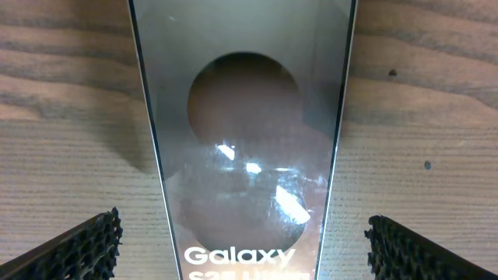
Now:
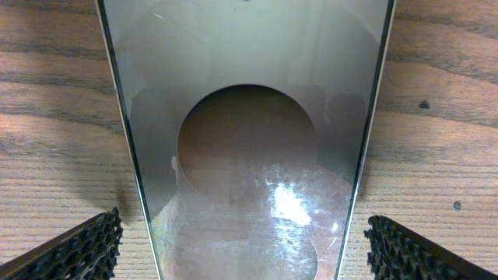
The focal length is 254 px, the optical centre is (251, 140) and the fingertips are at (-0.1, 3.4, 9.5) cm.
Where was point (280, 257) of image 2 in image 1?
[274, 209]
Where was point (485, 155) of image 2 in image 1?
[449, 119]
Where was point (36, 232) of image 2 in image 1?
[65, 189]
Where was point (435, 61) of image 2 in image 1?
[399, 35]
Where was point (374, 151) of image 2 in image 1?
[352, 114]
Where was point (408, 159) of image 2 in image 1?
[382, 122]
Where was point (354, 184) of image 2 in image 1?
[334, 141]
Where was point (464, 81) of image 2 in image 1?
[425, 52]
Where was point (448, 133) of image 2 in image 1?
[415, 98]
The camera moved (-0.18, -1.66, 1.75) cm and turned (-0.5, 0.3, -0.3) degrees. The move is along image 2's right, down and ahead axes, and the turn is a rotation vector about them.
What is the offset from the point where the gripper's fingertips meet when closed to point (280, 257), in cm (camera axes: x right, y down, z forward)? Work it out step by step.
Same point in image 1: (274, 209)
Lens distortion: small
With the camera's turn undone = (274, 209) rotated by (0.5, -0.3, 0.3) degrees = (272, 207)
Shift in y = 207 - 257 = -50 px
Pixels from centre = 207 - 140 = 67 px
Depth = (focal length × move down - pixels from centre × move ahead) / shift = (254 × (-1.66) - 67 × 1.75) / (-50) = (-421.64 - 117.25) / (-50) = -538.89 / (-50) = 10.8 cm
Right of the camera = (x - centre x) × depth / focal length = (280 - 251) × 10.8 / 254 = 1.2 cm
Down from the camera = (y - centre y) × depth / focal length = (257 - 140) × 10.8 / 254 = 5.0 cm
From the fingertips = (right, down, depth) - fingertips = (1.2, 5.0, 10.8) - (-0.1, 3.4, 9.5) = (1.3, 1.6, 1.3) cm
Between the fingers? no
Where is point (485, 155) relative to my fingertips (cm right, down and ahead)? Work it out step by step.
Same point in image 1: (449, 119)
Lens distortion: small
With the camera's turn undone = (449, 119) rotated by (0.5, -0.3, 0.3) degrees = (447, 118)
Shift in x = 447 - 485 = -38 px
Pixels from centre = 447 - 251 = 196 px
Depth = (focal length × move right - pixels from centre × move ahead) / shift = (254 × (-0.18) - 196 × 1.75) / (-38) = (-45.72 - 343) / (-38) = -388.72 / (-38) = 10.2 cm
Right of the camera ≈ 9.6 cm
Down from the camera ≈ 0.6 cm
From the fingertips = (right, down, depth) - fingertips = (9.6, 0.6, 10.2) - (-0.1, 3.4, 9.5) = (9.7, -2.8, 0.7) cm
Between the fingers? no
